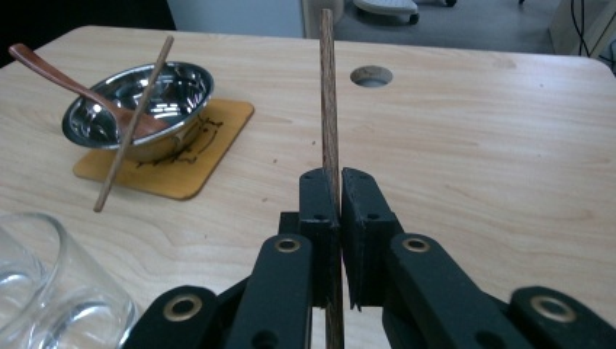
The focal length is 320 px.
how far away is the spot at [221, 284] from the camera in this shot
That's 21.2 centimetres.
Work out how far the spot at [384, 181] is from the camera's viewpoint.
26.1 centimetres or so.
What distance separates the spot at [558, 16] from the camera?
Roughly 149.4 centimetres.
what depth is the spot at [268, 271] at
6.3 centimetres.
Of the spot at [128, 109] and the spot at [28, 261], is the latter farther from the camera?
no
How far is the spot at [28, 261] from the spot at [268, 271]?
About 19.9 centimetres.
